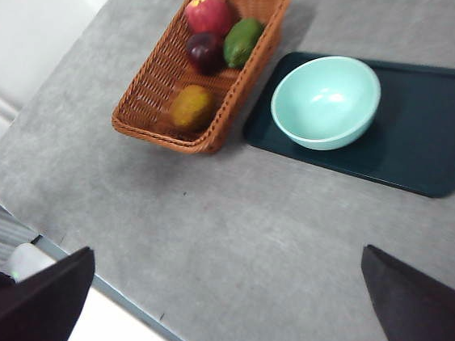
To push the brown wicker basket near (139, 116) off the nearer of the photo's left and right edges, which side of it do I poke, right or left?
Answer: right
Suppose the robot wants the brown wicker basket near (139, 116) dead centre in its view. Should it rotate the camera right or left?
Answer: left
